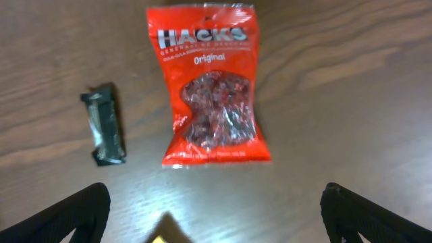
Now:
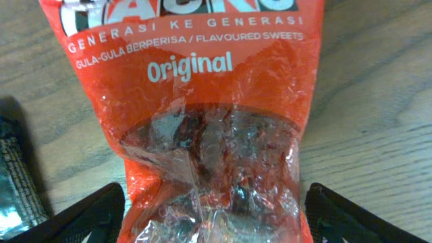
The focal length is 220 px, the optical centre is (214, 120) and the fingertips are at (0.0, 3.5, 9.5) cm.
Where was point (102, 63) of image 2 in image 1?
[175, 58]
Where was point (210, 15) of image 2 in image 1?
[215, 41]
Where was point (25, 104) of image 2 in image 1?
[119, 86]
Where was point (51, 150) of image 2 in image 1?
[130, 110]
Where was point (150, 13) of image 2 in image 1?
[193, 40]
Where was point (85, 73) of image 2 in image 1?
[167, 63]
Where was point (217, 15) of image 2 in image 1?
[218, 41]
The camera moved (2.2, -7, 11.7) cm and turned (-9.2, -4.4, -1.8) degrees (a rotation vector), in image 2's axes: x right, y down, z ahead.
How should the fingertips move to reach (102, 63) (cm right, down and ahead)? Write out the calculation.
In image 1: (175, 58)
Lens distortion: small
Corrected for the turn = (175, 58) rotated by (9.2, 4.4, 1.8) degrees = (193, 18)
Disparity in x = 193 − 102 = 91 px
Pixels from centre = 193 − 214 = -21 px
Depth = (focal length × move right − pixels from centre × move ahead) ÷ disparity = (220 × 2.2 − (-21) × 11.7) ÷ 91 = (484 − (-245.7)) ÷ 91 = 729.7 ÷ 91 = 8.0 cm
Right of the camera = (x − centre x) × depth ÷ focal length = (102 − 214) × 8.0 ÷ 220 = -4.1 cm
Down from the camera = (y − centre y) × depth ÷ focal length = (63 − 120) × 8.0 ÷ 220 = -2.1 cm
From the fingertips = (right, down, depth) − fingertips = (-4.1, -2.1, 8.0) − (0.0, 3.5, 9.5) = (-4.1, -5.6, -1.5) cm
Between the fingers? no
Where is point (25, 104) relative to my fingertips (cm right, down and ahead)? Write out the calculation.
In image 1: (119, 86)
Lens distortion: small
Corrected for the turn = (119, 86) rotated by (9.2, 4.4, 1.8) degrees = (137, 47)
Disparity in x = 137 − 25 = 112 px
Pixels from centre = 137 − 214 = -77 px
Depth = (focal length × move right − pixels from centre × move ahead) ÷ disparity = (220 × 2.2 − (-77) × 11.7) ÷ 112 = (484 − (-900.9)) ÷ 112 = 1384.9 ÷ 112 = 12.4 cm
Right of the camera = (x − centre x) × depth ÷ focal length = (25 − 214) × 12.4 ÷ 220 = -10.7 cm
Down from the camera = (y − centre y) × depth ÷ focal length = (104 − 120) × 12.4 ÷ 220 = -0.9 cm
From the fingertips = (right, down, depth) − fingertips = (-10.7, -0.9, 12.4) − (0.0, 3.5, 9.5) = (-10.7, -4.4, 2.9) cm
Between the fingers? no
